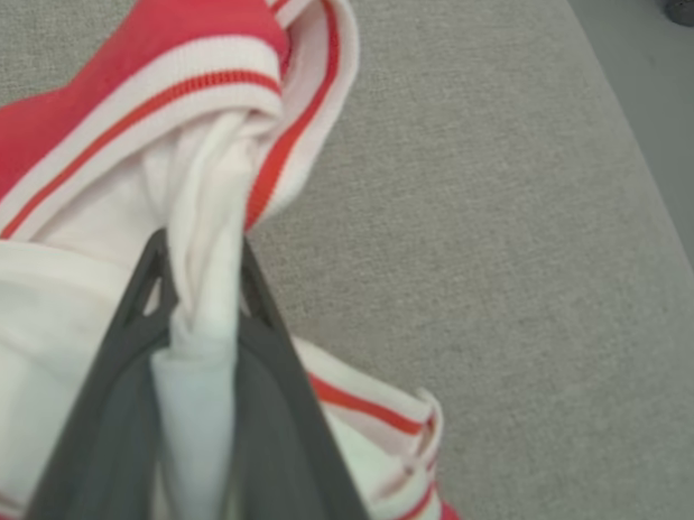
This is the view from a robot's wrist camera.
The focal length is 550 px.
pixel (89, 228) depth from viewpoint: 114mm
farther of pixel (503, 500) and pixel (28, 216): pixel (503, 500)
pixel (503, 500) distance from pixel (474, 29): 191mm
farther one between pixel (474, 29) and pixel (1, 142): pixel (474, 29)
